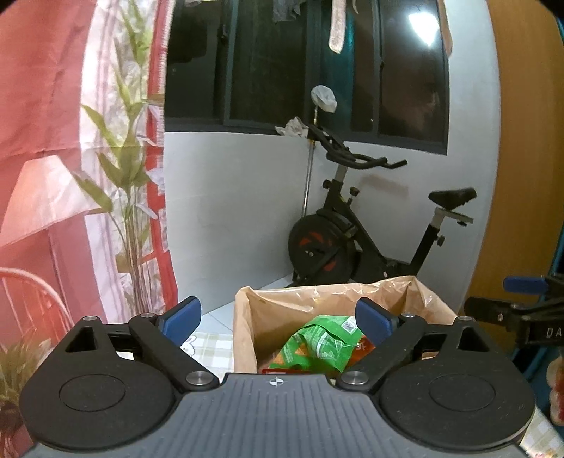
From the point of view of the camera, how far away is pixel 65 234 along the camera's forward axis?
37.3 centimetres

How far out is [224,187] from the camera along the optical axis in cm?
130.7

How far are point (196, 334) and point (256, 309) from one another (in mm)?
285

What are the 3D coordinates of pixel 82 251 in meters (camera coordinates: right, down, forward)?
(-0.389, 0.026, 0.424)

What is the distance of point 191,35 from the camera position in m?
1.058

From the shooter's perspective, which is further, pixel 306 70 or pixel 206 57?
pixel 306 70

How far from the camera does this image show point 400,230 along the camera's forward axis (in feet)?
4.696

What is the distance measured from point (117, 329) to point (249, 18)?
73.61 inches

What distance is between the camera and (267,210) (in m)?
1.581

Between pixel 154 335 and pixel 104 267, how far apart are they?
553 mm

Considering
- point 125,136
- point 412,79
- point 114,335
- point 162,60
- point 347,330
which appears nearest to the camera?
point 114,335

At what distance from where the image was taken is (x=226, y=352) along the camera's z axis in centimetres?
53.2

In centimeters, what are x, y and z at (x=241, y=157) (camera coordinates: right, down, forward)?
(-18.6, -43.0, 135.1)

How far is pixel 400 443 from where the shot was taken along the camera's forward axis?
3.6cm

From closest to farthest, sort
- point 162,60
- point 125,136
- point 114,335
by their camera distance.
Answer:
point 114,335, point 125,136, point 162,60

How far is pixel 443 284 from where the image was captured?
1.273m

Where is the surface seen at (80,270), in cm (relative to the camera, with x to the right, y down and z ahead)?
(-39.1, 6.4, 41.8)

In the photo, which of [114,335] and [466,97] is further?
[466,97]

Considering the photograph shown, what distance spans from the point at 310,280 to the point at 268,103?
1162 mm

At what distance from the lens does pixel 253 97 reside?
146.4 centimetres

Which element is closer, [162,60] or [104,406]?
[104,406]

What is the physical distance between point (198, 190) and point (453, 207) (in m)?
1.173

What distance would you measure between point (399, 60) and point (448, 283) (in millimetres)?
1404
